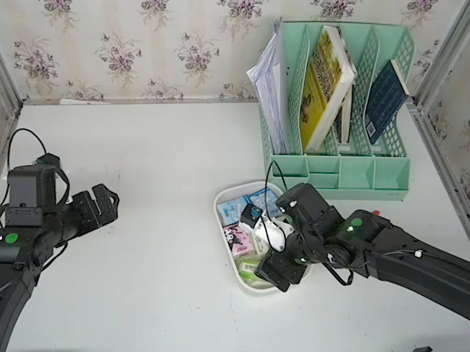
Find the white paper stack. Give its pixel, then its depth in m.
(267, 73), 0.879 m
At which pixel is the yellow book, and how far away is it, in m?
(330, 72), 0.961 m
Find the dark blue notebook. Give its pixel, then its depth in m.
(388, 94), 1.061 m
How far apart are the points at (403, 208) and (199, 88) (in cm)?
62.1
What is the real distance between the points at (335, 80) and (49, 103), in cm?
80.5
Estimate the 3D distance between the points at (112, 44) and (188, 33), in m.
0.204
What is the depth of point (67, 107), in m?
1.248
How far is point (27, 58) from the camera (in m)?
1.157
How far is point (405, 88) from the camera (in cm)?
100.7
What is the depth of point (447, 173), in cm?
113.0
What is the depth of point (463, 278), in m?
0.487
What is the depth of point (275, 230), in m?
0.730
